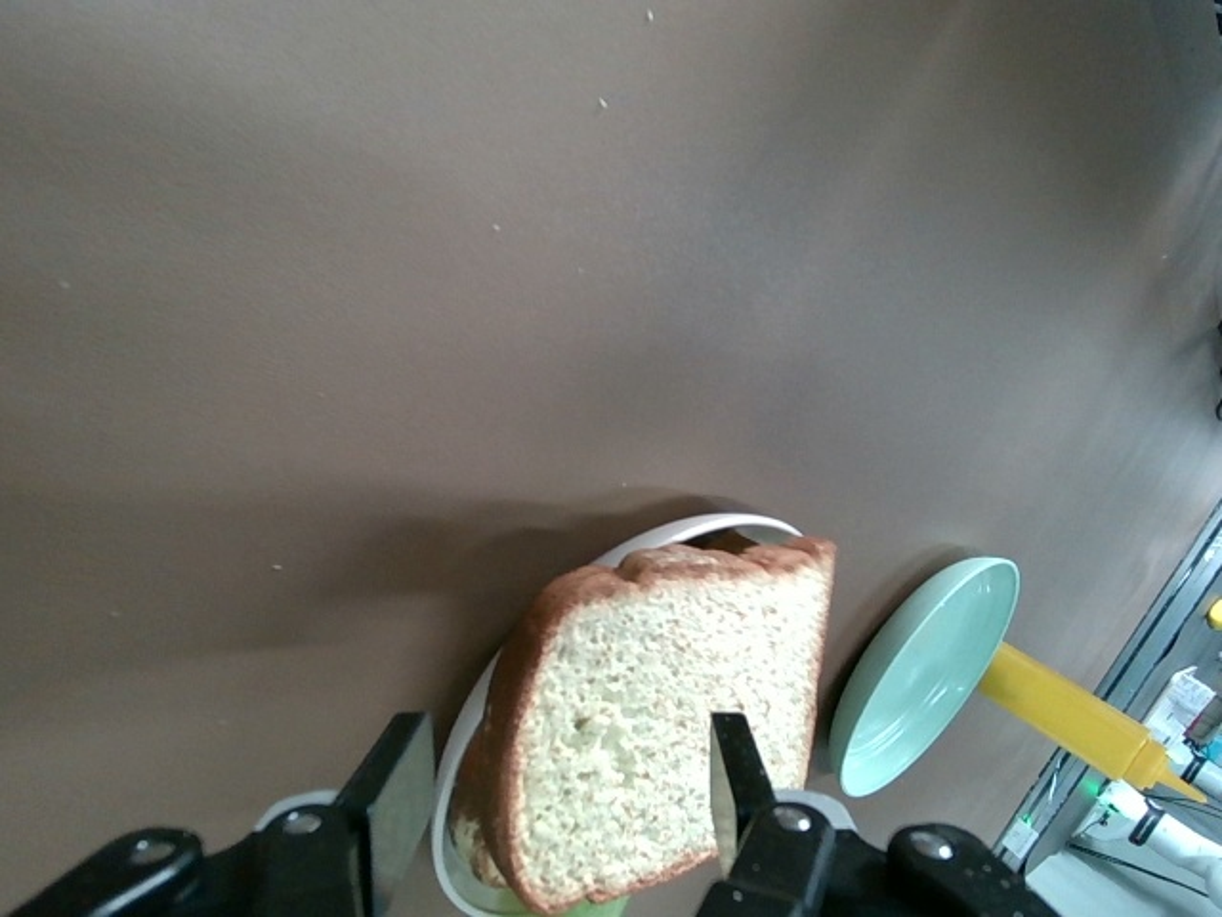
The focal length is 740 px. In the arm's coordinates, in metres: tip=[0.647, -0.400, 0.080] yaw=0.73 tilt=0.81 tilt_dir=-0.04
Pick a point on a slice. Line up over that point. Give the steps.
Slice: pixel (583, 782)
Where the gripper would land: (413, 553)
Offset right in the picture ≈ 0.014 m
Offset up in the picture ≈ -0.056 m
Picture right, in the arm's axes = (cos(yaw), sin(yaw)) = (cos(0.73), sin(0.73)) = (0.745, 0.667)
Picture up, in the arm's axes = (-sin(yaw), cos(yaw)) = (-0.667, 0.745)
Move = offset right × picture right + offset up × picture up = 0.014 × (0.745, 0.667) + (-0.056) × (-0.667, 0.745) = (0.048, -0.032) m
New position = tip + move = (0.647, -0.400) + (0.048, -0.032) = (0.695, -0.432) m
Distance to move = √(0.048² + (-0.032)²) = 0.058 m
Lined up before moving (within 0.02 m)? 0.058 ≥ 0.02, so no
